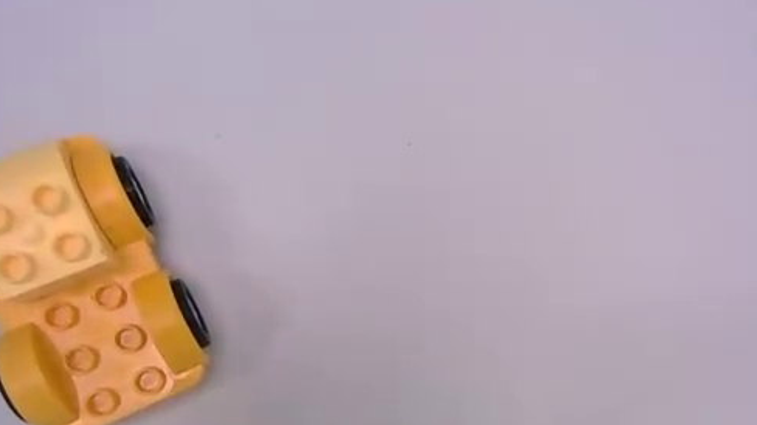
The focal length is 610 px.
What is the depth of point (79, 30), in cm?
22.9
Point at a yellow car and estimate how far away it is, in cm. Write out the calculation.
Pixel: (81, 289)
Edges: (13, 155), (128, 415)
Size in pixels = sqrt((128 - 13)**2 + (415 - 155)**2) = 284 px
Actual size ~ 9.1 cm
Depth = focal length * actual size / size in pixels = 610 * 9.1 / 284 = 19.5 cm
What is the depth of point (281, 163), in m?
0.246
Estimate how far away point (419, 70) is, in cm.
26.7
